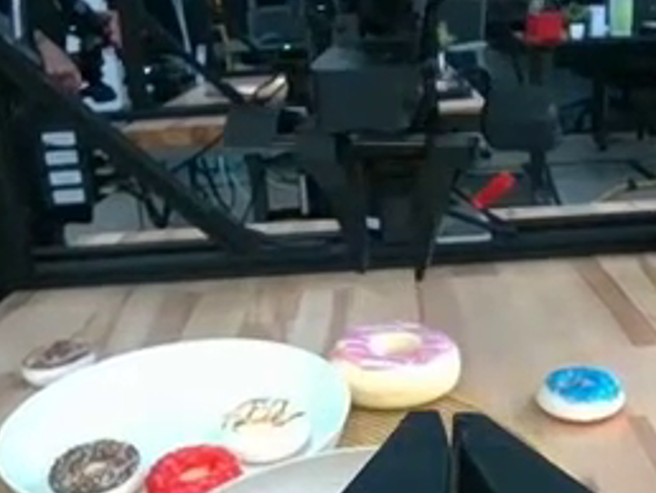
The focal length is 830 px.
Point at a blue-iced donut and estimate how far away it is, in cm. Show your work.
Location: (580, 392)
Opposite edges: (540, 393), (624, 393)
Apparent size = 624 - 540 = 84 px
Actual size: about 4.8 cm
Distance = focal length * actual size / apparent size = 830 * 4.8 / 84 = 47.4 cm
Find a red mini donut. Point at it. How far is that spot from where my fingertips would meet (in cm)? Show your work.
Where the fingertips would meet: pixel (462, 462), depth: about 10.9 cm
Red mini donut: pixel (197, 468), depth: about 40.8 cm
Ahead = object depth - fingertip depth = 40.8 - 10.9 = 29.9 cm
Right of the fingertips: about -10.2 cm
Down from the fingertips: about 5.4 cm
Straight-line distance = sqrt(ahead^2 + right^2 + down^2) = sqrt(29.9^2 + (-10.2)^2 + 5.4^2) = 32.1 cm
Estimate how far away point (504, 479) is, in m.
0.08
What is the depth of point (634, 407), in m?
0.49
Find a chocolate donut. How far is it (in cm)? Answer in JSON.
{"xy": [95, 468], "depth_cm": 42.1}
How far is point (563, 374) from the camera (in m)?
0.50
